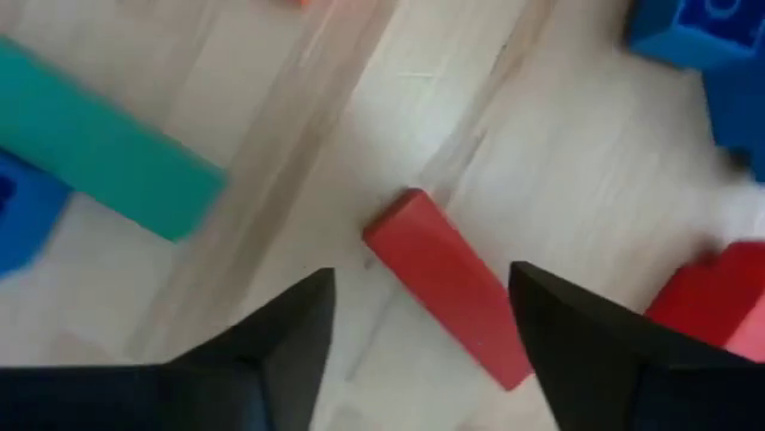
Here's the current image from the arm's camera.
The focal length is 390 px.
lateral delta fingertips to the red bar at (448, 287)
=> right by 1.1 cm
After going 2 cm forward, am I still short of the green bar at (102, 144)?
=> no
To point the jaws dead-on at the green bar at (102, 144), how much should they move horizontally and vertically in the gripper frame?
=> left by 8.6 cm; up by 3.8 cm
Please estimate how far the red bar at (448, 287) lies ahead of the gripper tips along its pointing axis.
=> 1.7 cm
